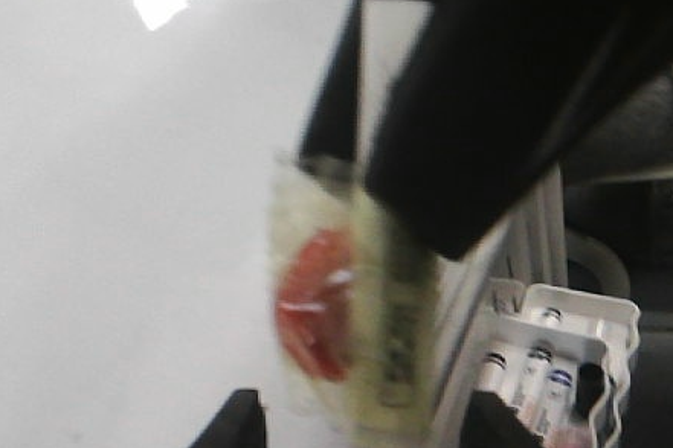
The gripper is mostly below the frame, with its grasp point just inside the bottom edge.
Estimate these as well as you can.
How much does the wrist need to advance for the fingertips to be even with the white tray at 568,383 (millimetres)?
287 mm

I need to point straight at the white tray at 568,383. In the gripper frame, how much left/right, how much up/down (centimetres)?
right by 12.6 cm, down by 16.9 cm

